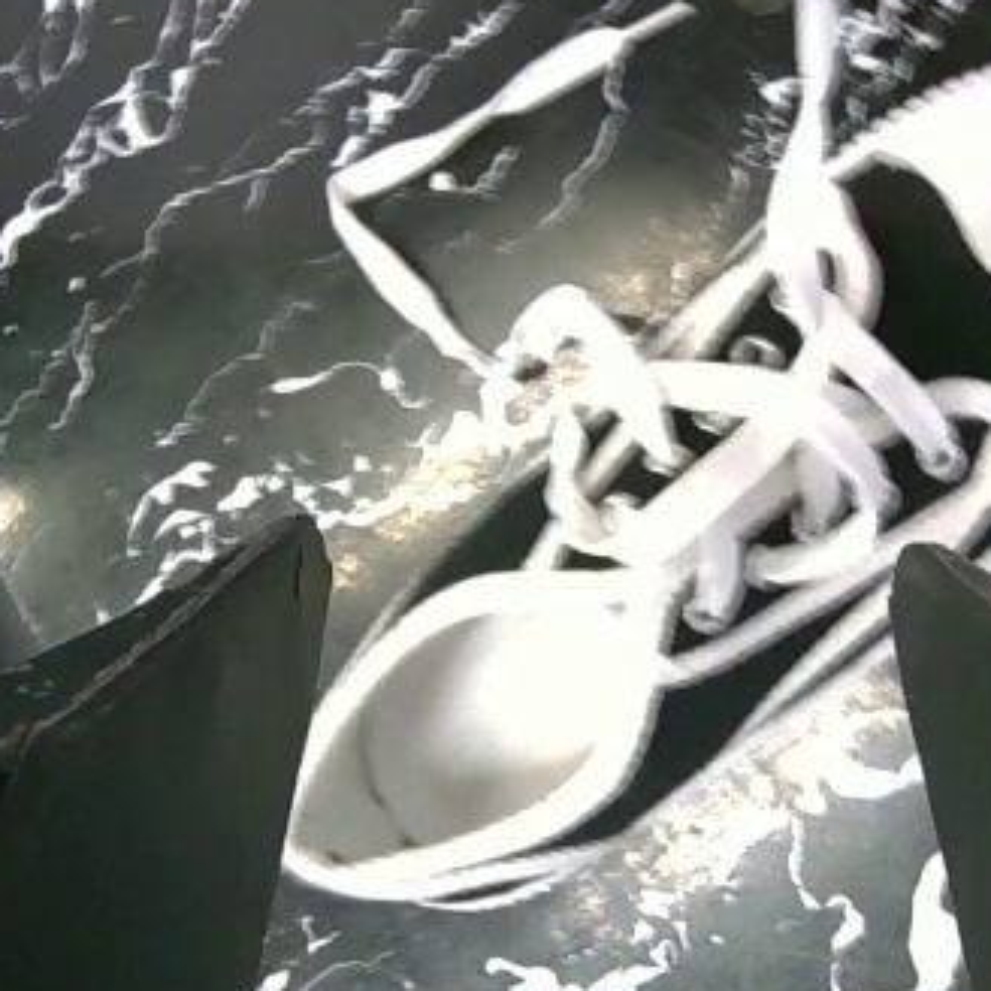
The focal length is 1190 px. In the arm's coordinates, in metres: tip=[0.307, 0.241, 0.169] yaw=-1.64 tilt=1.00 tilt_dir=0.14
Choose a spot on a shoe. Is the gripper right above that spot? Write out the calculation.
Shoe: at (965, 324)
Spot straight below the gripper: (735, 552)
Offset right in the image ~ 0.042 m
Offset up in the image ~ 0.047 m
Image right, in the arm's axes = (cos(yaw), sin(yaw)) = (cos(-1.64), sin(-1.64)) = (-0.069, -0.998)
Image up, in the arm's axes = (-sin(yaw), cos(yaw)) = (0.998, -0.069)
Move = offset right * image right + offset up * image up = 0.042 * (-0.069, -0.998) + 0.047 * (0.998, -0.069) = (0.044, -0.045) m
Goal = tip + move = (0.307, 0.241) + (0.044, -0.045) = (0.351, 0.196) m
Length of the move = sqrt(0.044**2 + (-0.045)**2) = 0.063 m
Lined up (within 0.02 m)? 0.063 >= 0.02, so no
